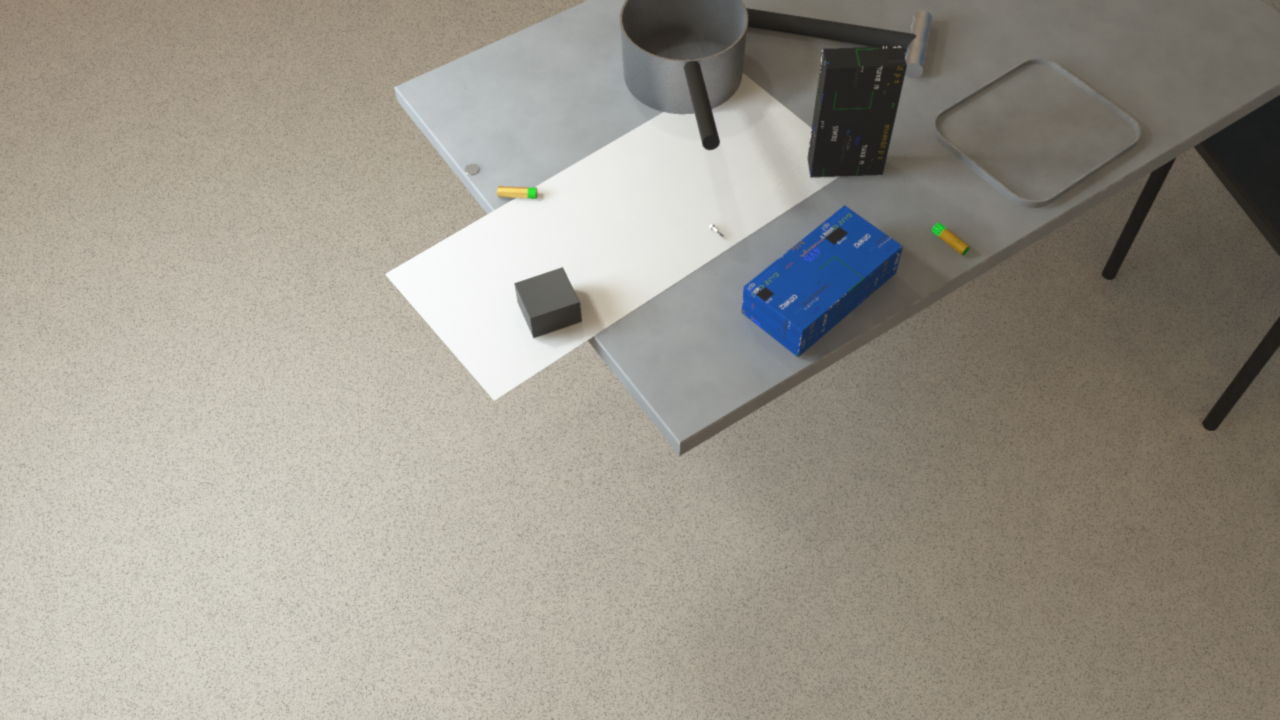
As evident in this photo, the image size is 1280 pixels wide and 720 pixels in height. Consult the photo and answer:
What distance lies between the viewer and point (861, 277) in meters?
1.363

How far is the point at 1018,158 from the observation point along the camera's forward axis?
1530mm

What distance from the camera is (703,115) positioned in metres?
1.423

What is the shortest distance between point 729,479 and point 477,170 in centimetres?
88.8

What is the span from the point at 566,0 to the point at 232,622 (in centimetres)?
171.6

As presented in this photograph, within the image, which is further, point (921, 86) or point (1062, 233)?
point (1062, 233)

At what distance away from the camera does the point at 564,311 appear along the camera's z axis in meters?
1.368

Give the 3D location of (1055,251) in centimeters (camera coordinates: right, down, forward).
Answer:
(87.4, -22.8, 247.8)

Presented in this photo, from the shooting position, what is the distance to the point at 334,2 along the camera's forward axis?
2968mm

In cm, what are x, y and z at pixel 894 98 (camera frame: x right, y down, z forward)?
(30.5, -31.3, 141.0)

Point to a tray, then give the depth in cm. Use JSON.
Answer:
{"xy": [1035, 132], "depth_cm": 155.6}

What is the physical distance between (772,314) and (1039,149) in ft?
1.548

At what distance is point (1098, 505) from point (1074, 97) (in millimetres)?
868

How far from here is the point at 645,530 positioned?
2.134 meters

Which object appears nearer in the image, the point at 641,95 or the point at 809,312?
the point at 809,312

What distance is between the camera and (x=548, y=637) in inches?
79.68

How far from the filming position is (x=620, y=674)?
198.5cm

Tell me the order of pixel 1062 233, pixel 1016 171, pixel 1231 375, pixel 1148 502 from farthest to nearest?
pixel 1062 233
pixel 1231 375
pixel 1148 502
pixel 1016 171
